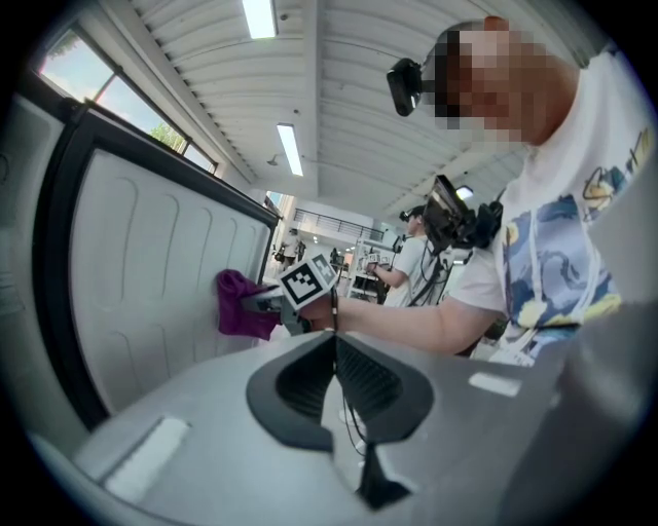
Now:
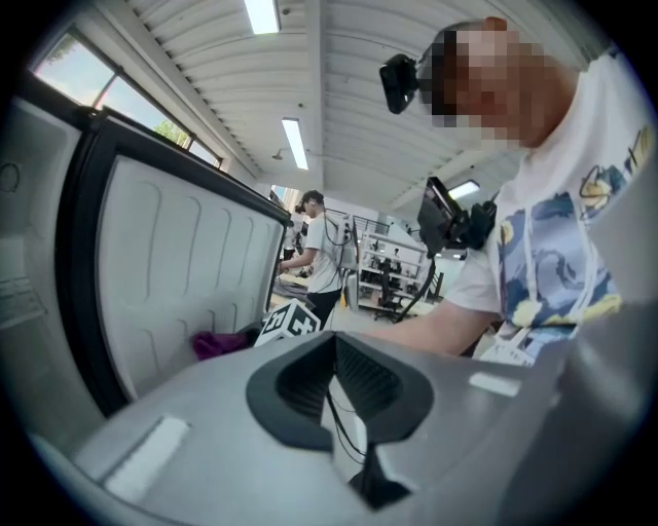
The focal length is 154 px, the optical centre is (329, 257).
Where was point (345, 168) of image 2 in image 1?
[340, 175]
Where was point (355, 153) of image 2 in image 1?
[349, 160]
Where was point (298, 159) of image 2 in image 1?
[293, 165]
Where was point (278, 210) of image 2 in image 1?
[264, 211]
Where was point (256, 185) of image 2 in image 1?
[250, 190]
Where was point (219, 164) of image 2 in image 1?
[214, 169]
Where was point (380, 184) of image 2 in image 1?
[375, 191]
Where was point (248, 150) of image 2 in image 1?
[243, 155]
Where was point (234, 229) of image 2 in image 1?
[216, 230]
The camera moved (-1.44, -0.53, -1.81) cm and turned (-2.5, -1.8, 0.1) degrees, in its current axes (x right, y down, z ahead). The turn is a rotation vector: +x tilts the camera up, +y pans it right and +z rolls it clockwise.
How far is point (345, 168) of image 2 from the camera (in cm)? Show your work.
Match in image 1: (340, 175)
Lens distortion: too large to triangulate
Estimated depth ≈ 274.4 cm
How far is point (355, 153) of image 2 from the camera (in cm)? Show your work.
Match in image 1: (349, 160)
Lens distortion: too large to triangulate
Estimated depth ≈ 221.3 cm
